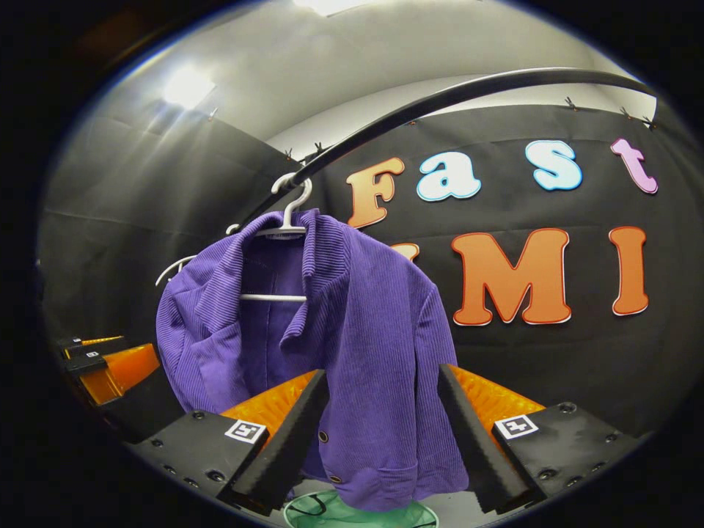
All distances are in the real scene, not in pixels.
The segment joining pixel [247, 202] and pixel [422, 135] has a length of 95 centimetres.
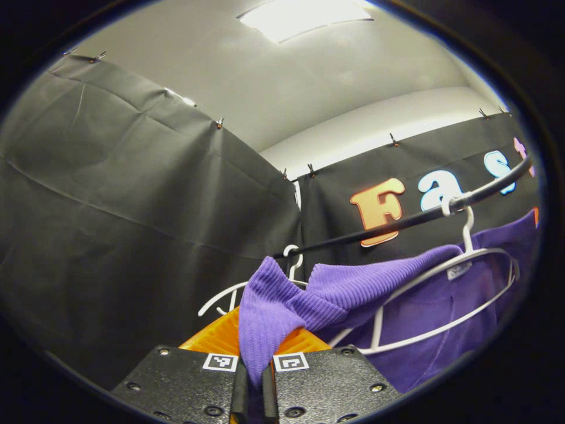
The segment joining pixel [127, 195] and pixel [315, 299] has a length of 47 centimetres.
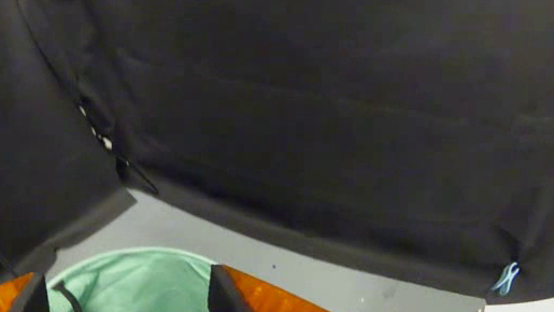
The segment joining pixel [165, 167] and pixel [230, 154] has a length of 24 centimetres.
